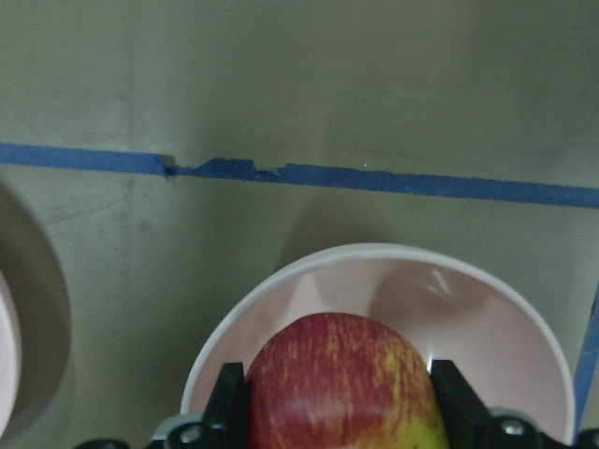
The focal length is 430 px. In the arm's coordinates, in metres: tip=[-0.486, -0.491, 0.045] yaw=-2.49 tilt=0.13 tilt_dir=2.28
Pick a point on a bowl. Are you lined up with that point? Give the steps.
Bowl: at (460, 315)
Spot straight below the gripper: (326, 321)
Gap right in the picture ≈ 0.065 m
Gap up in the picture ≈ 0.002 m
Picture right, in the arm's axes = (cos(yaw), sin(yaw)) = (cos(-2.49), sin(-2.49)) = (-0.795, -0.606)
Picture up, in the arm's axes = (-sin(yaw), cos(yaw)) = (0.606, -0.795)
Move = gap right * picture right + gap up * picture up = 0.065 * (-0.795, -0.606) + 0.002 * (0.606, -0.795) = (-0.050, -0.041) m
Goal = tip + move = (-0.486, -0.491) + (-0.050, -0.041) = (-0.536, -0.532) m
Length of the move = sqrt((-0.050)^2 + (-0.041)^2) = 0.065 m
Lined up (within 0.02 m)? 0.065 >= 0.02, so no
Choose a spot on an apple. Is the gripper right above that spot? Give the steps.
Apple: at (338, 381)
Spot straight below the gripper: (326, 321)
Gap right in the picture ≈ -0.001 m
Gap up in the picture ≈ 0.018 m (measured parallel to the ground, though from here the point appears below the landing spot)
Picture right, in the arm's axes = (cos(yaw), sin(yaw)) = (cos(-2.49), sin(-2.49)) = (-0.795, -0.606)
Picture up, in the arm's axes = (-sin(yaw), cos(yaw)) = (0.606, -0.795)
Move = gap right * picture right + gap up * picture up = -0.001 * (-0.795, -0.606) + 0.018 * (0.606, -0.795) = (0.012, -0.014) m
Goal = tip + move = (-0.486, -0.491) + (0.012, -0.014) = (-0.474, -0.505) m
Length of the move = sqrt(0.012^2 + (-0.014)^2) = 0.018 m
Lined up (within 0.02 m)? 0.018 < 0.02, so yes
